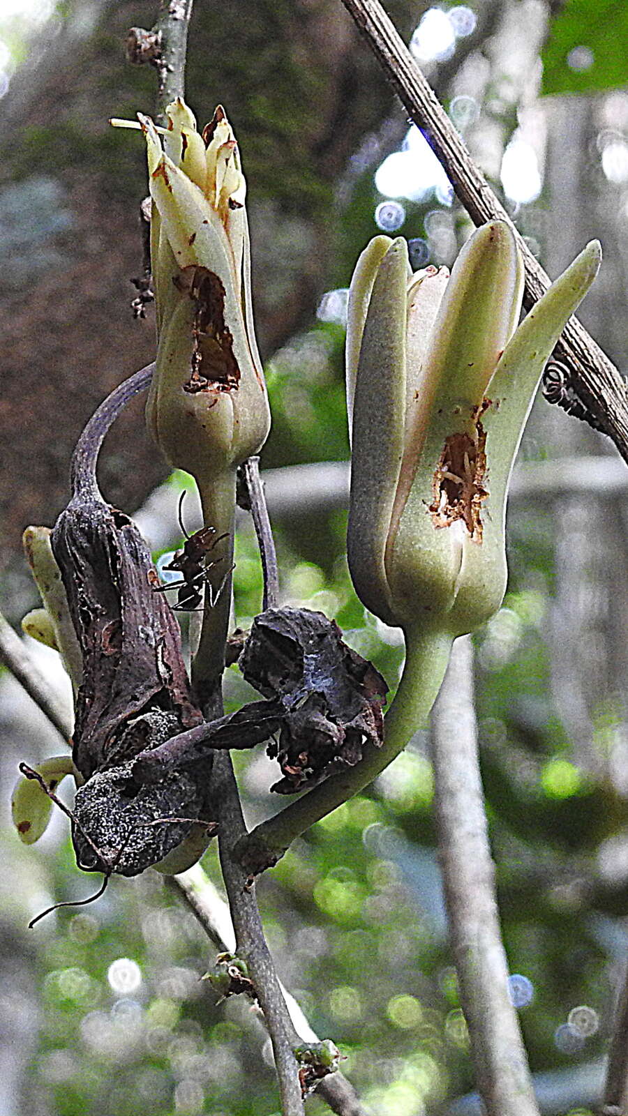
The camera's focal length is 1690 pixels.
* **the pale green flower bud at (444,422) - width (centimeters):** 1.2
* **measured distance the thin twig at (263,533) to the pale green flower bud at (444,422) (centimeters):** 2.1
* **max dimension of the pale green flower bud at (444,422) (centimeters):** 2.8
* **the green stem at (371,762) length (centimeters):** 2.1
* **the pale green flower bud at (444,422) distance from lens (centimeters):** 11.8
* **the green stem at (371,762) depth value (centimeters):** 11.4
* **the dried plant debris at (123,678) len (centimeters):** 3.2
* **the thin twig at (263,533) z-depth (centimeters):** 13.2
